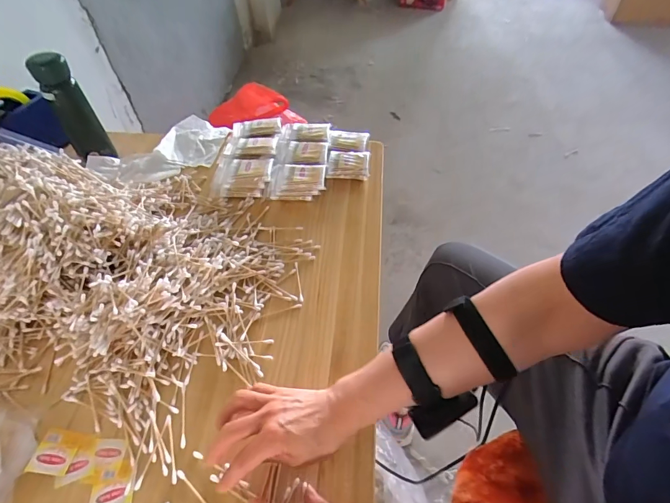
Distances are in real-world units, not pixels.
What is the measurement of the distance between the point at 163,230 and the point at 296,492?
41.0 centimetres

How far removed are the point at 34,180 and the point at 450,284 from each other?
61.9 centimetres

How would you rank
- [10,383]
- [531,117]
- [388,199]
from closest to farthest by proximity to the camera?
[10,383]
[388,199]
[531,117]

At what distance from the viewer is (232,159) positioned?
2.253 feet

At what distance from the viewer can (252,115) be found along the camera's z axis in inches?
53.82

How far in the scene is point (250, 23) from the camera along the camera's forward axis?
5.540ft

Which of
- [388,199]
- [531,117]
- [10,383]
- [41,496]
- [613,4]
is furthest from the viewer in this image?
[613,4]

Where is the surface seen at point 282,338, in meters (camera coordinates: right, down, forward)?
(-0.071, 0.118, 0.510)

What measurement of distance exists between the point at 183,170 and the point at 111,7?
0.708 meters

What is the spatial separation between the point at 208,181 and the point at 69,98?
26.3 cm

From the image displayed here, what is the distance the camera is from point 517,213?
1393 millimetres

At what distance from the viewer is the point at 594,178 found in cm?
143.6

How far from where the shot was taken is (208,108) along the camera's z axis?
61.89 inches

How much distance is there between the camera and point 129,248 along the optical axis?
563mm

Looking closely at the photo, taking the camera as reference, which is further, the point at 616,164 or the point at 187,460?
the point at 616,164

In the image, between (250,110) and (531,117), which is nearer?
(250,110)

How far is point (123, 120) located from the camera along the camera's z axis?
1.172 meters

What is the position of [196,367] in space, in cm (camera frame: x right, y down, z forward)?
(-18.0, 15.0, 48.5)

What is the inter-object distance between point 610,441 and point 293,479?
1.085 feet

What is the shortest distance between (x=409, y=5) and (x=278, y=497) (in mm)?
2022

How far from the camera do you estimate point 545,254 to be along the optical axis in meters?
1.366

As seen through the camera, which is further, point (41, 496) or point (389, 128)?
point (389, 128)

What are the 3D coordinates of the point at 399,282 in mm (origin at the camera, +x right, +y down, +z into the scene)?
(200, 95, 1153)
